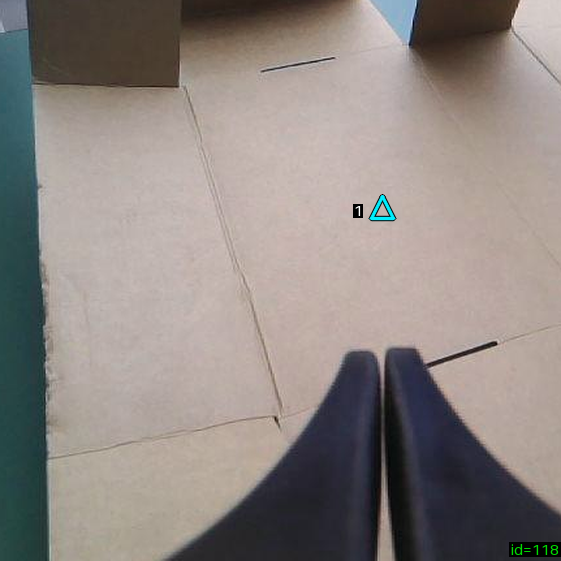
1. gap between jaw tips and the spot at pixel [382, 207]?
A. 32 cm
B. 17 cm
A
